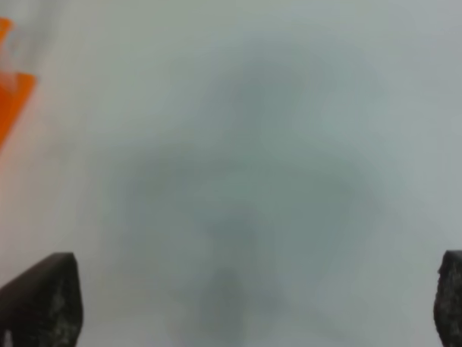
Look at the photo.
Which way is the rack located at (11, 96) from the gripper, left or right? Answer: left
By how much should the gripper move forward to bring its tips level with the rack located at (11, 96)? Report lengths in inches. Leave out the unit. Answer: 7.6
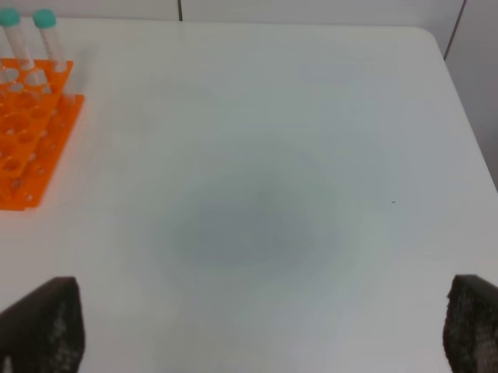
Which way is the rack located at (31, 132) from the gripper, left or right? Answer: left
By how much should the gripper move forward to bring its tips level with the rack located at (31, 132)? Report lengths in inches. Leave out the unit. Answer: 13.2
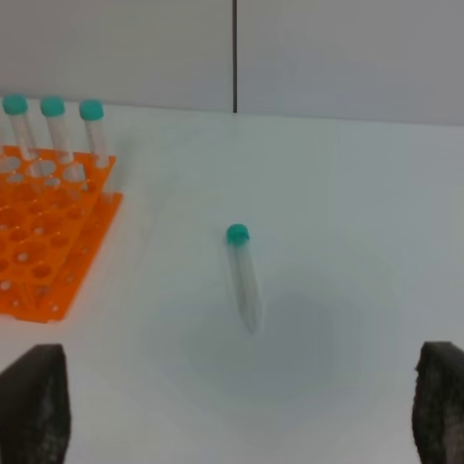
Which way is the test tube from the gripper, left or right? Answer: right
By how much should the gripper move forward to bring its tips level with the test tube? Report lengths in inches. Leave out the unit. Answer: 14.1
